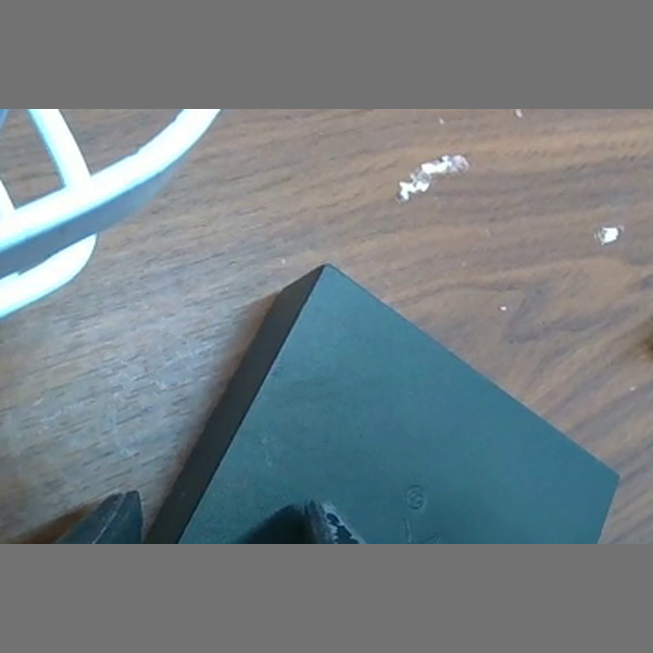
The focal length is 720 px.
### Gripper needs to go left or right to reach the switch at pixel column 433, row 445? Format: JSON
{"value": "right"}

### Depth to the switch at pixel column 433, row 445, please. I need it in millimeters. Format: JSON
{"value_mm": 165}

